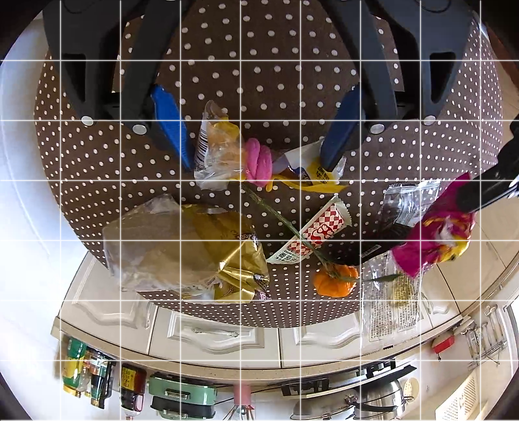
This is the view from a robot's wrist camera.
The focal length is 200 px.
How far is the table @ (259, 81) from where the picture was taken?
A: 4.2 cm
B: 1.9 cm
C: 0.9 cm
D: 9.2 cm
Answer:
D
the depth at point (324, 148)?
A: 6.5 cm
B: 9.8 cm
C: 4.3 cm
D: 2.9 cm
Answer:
B
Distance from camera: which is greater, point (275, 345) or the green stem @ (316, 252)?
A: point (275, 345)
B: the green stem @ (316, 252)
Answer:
A
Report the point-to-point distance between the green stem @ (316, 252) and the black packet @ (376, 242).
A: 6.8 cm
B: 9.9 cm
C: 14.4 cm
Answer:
A
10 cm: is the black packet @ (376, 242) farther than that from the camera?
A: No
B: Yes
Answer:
B
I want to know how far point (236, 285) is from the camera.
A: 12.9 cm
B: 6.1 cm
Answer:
A
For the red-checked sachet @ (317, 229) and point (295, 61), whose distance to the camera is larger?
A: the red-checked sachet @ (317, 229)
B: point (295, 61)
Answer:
A
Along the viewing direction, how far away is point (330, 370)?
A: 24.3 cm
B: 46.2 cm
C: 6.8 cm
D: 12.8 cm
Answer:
B
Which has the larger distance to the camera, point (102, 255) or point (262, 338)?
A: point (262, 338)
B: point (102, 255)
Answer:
A
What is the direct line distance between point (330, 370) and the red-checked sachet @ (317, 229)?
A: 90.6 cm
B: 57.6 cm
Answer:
B
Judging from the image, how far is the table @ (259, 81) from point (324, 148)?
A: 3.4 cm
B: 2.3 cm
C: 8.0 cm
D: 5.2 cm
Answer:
D
